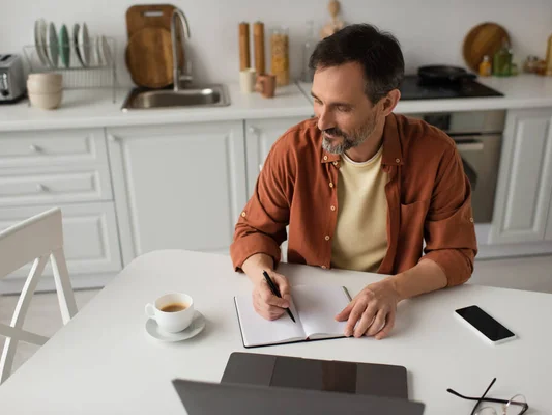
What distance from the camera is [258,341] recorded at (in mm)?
1142

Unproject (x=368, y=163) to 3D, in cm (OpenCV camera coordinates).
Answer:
(24, -11, 152)

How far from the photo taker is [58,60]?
284 cm

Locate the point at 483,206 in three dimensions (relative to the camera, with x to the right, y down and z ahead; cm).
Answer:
(102, 0, 287)

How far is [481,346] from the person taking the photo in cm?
113

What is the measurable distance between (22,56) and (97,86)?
15.0 inches

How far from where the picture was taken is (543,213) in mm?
2930

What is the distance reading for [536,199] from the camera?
2.91 meters

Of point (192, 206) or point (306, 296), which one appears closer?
point (306, 296)

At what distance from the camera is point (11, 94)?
270 centimetres

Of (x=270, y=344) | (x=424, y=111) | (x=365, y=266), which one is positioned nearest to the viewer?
(x=270, y=344)

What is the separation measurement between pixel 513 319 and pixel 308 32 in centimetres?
217

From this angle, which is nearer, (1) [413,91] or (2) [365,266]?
(2) [365,266]

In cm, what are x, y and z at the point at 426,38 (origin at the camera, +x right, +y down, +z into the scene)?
(80, -90, 312)

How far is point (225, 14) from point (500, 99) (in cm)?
140

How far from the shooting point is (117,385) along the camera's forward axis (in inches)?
40.9

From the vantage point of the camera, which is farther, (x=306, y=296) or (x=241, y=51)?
(x=241, y=51)

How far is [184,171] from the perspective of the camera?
104 inches

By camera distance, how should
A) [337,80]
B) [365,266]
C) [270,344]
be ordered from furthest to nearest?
[365,266] > [337,80] > [270,344]

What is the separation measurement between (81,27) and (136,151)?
0.69 meters

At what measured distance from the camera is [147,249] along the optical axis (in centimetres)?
279

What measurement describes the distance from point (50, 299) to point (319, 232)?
5.61ft

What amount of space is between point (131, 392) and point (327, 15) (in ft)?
8.01
